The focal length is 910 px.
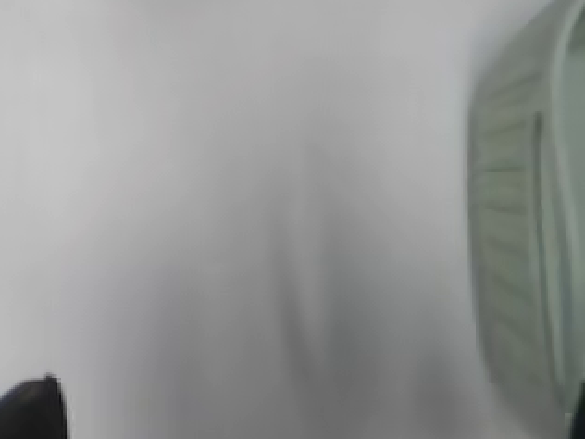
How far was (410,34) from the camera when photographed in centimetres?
29.3

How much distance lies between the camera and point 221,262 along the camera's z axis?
28.7 cm

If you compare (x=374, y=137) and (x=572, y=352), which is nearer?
(x=572, y=352)

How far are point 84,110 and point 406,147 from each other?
0.336 ft

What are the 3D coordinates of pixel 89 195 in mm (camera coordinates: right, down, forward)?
(-62, -7, 280)

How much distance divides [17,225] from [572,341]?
0.164 metres

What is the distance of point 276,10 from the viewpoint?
0.939 feet

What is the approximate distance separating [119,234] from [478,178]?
115 mm

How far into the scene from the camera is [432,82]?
0.967 feet

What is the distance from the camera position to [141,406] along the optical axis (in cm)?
28.5

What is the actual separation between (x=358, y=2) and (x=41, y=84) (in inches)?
4.01

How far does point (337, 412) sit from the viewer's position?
0.294 m

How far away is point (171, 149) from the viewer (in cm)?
28.3

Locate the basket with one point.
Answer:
(532, 217)

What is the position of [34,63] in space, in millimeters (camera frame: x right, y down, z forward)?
(-78, -47, 276)

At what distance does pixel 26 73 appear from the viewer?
0.904 ft

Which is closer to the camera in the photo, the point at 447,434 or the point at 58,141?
the point at 58,141
